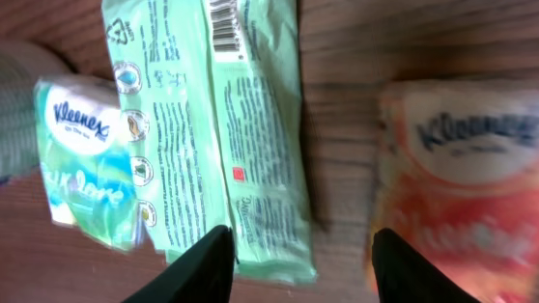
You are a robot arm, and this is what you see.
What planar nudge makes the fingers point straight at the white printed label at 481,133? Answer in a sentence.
The planar move that aligns the end effector with the white printed label at 481,133 is 4.7 centimeters to the right and 3.5 centimeters up.
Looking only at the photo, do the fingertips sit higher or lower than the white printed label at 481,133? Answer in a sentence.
The fingertips are lower in the photo.
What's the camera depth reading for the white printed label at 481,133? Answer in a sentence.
Measured from the camera, the white printed label at 481,133 is 8.3 centimeters away.
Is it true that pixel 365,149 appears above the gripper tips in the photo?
Yes.
